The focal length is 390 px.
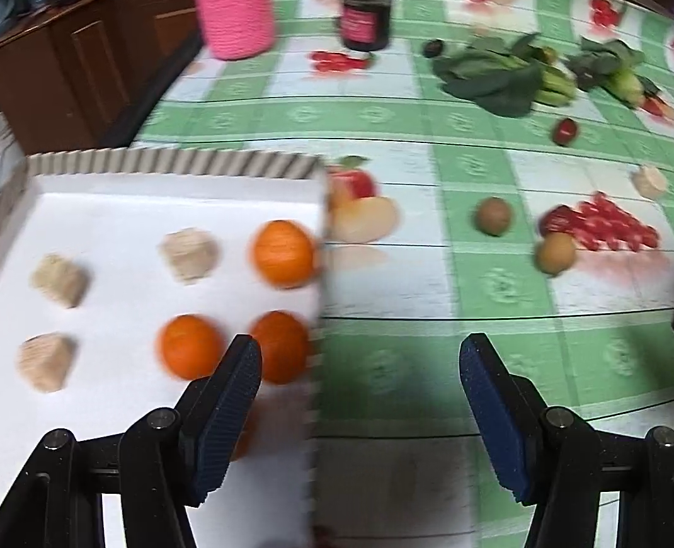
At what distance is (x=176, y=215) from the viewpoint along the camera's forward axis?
0.724ft

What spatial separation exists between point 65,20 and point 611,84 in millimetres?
1392

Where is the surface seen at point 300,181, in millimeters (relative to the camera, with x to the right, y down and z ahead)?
(-21, -52, 217)

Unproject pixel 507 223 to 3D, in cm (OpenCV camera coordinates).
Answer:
(9.8, -2.8, 20.8)

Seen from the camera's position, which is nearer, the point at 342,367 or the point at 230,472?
the point at 230,472

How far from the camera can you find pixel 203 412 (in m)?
0.081

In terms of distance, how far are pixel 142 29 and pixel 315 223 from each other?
49.65 inches

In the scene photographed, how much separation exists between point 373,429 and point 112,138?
0.297 m

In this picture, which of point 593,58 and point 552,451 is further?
point 593,58

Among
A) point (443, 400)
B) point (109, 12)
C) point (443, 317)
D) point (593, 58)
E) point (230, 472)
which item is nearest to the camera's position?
point (230, 472)

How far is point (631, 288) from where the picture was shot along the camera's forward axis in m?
0.191

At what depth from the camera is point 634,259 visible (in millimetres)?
202

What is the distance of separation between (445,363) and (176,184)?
18.2 cm

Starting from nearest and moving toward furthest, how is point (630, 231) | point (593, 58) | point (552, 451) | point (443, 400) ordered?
point (552, 451) → point (443, 400) → point (630, 231) → point (593, 58)

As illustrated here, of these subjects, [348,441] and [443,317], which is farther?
[443,317]

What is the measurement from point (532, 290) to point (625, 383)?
0.077m

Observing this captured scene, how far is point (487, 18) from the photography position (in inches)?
15.82

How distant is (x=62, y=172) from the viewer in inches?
8.32

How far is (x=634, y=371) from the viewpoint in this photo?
16.3 cm

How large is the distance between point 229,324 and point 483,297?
13.1 cm

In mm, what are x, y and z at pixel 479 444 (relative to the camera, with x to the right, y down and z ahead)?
(62, 77, 153)

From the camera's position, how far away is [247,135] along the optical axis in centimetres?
27.6

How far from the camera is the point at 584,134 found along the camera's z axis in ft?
0.898
